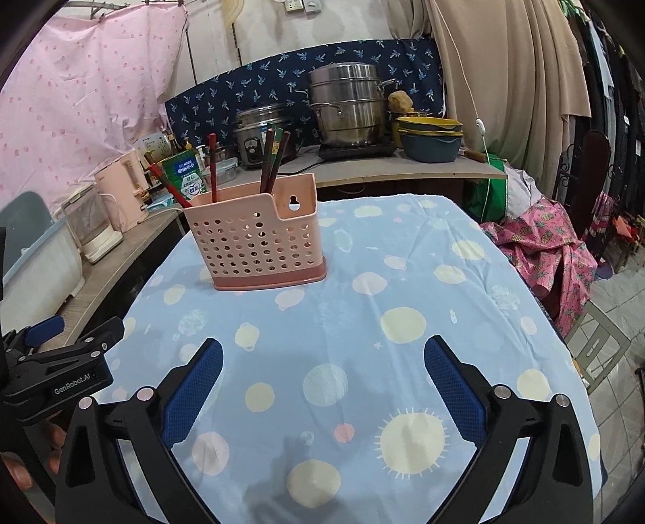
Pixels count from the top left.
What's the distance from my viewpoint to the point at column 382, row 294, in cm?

Estimated at 32.2cm.

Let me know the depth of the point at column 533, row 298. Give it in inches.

The camera is 10.6in from the point at column 533, row 298.

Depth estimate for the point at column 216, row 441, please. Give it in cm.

Looks like 19.2cm.

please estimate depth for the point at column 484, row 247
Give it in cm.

Estimated at 37.2cm.

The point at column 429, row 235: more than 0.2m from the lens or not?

yes

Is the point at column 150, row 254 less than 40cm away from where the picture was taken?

no

